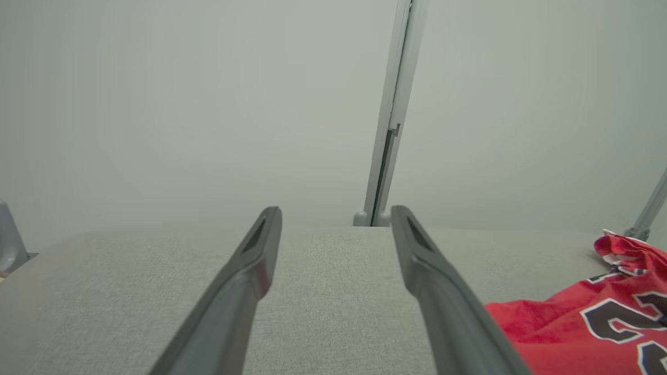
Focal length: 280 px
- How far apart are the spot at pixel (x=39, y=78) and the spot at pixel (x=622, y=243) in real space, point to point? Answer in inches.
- 46.9 in
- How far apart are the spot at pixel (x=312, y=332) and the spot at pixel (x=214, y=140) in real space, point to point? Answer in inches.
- 22.8 in
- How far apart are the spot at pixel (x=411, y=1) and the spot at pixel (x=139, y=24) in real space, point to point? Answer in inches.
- 23.8 in
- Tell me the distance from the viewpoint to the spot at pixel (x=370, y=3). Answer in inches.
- 24.3 in
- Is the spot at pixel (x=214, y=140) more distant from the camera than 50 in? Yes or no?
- no
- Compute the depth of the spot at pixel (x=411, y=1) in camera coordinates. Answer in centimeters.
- 63.2 cm
